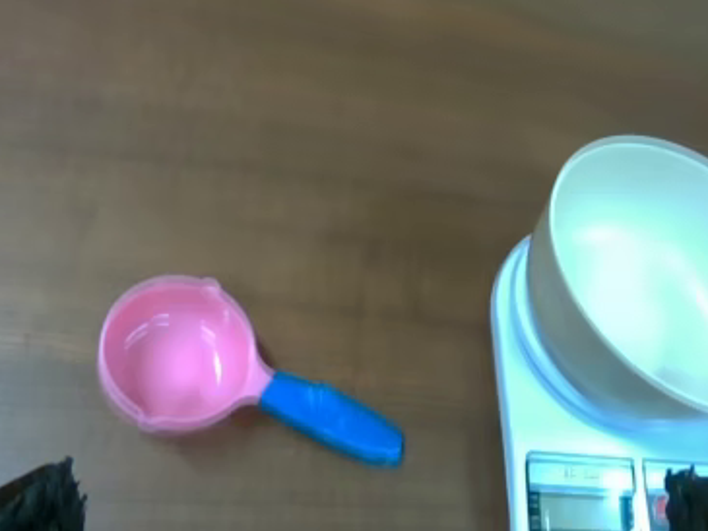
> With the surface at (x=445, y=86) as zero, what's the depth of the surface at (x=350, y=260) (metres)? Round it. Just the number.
-0.11
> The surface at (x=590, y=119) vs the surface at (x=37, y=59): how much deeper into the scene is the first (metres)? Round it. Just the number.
0.10
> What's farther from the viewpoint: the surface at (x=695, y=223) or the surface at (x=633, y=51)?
surface at (x=633, y=51)
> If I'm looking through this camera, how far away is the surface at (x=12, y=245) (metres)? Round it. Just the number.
0.35
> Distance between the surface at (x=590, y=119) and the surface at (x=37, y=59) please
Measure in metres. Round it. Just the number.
0.42
